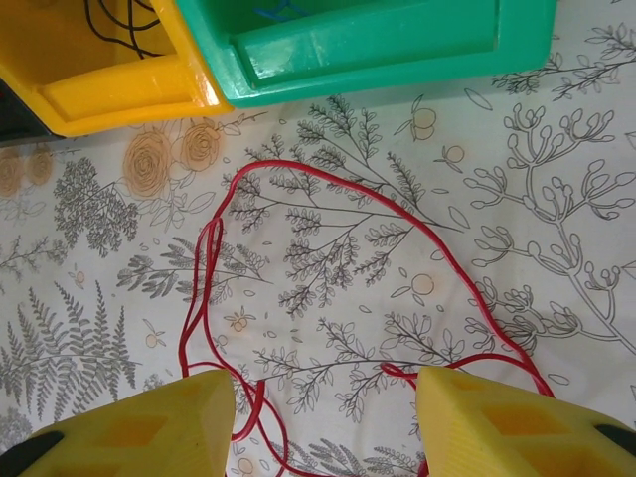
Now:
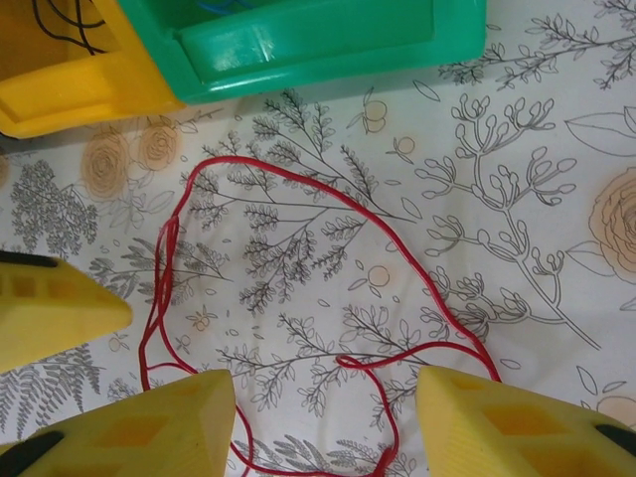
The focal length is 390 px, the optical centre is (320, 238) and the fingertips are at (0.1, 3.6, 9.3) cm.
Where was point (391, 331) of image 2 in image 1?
[433, 340]
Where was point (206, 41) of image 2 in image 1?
[261, 46]
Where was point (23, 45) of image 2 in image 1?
[71, 46]
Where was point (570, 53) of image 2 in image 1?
[633, 64]
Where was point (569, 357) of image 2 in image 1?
[623, 375]
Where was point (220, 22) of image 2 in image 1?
[276, 28]
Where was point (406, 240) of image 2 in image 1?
[453, 249]
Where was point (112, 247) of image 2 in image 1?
[152, 245]
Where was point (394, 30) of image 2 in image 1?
[455, 39]
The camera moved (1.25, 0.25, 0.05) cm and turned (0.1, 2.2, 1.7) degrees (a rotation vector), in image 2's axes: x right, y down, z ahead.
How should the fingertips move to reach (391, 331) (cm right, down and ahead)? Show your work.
Same point in image 1: (433, 340)
Lens distortion: small
Corrected for the turn = (433, 340) rotated by (-0.1, -2.2, -1.7) degrees = (420, 337)
Shift in x = 420 - 391 = 29 px
Pixels from centre = 420 - 320 = 100 px
Depth = (focal length × move right - pixels from centre × move ahead) / shift = (390 × 1.25 - 100 × 0.05) / 29 = (487.5 - 5) / 29 = 482.5 / 29 = 16.6 cm
Right of the camera = (x - centre x) × depth / focal length = (391 - 320) × 16.6 / 390 = 3.0 cm
Down from the camera = (y - centre y) × depth / focal length = (331 - 238) × 16.6 / 390 = 4.0 cm
From the fingertips = (right, down, depth) - fingertips = (3.0, 4.0, 16.6) - (0.1, 3.6, 9.3) = (2.9, 0.4, 7.3) cm
Between the fingers? no
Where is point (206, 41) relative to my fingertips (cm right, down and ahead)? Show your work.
Same point in image 1: (261, 46)
Lens distortion: small
Corrected for the turn = (261, 46) rotated by (-0.1, -2.2, -1.7) degrees = (240, 48)
Shift in x = 240 - 206 = 34 px
Pixels from centre = 240 - 320 = -80 px
Depth = (focal length × move right - pixels from centre × move ahead) / shift = (390 × 1.25 - (-80) × 0.05) / 34 = (487.5 - (-4)) / 34 = 491.5 / 34 = 14.5 cm
Right of the camera = (x - centre x) × depth / focal length = (206 - 320) × 14.5 / 390 = -4.2 cm
Down from the camera = (y - centre y) × depth / focal length = (41 - 238) × 14.5 / 390 = -7.3 cm
From the fingertips = (right, down, depth) - fingertips = (-4.2, -7.3, 14.5) - (0.1, 3.6, 9.3) = (-4.3, -10.9, 5.2) cm
Between the fingers? no
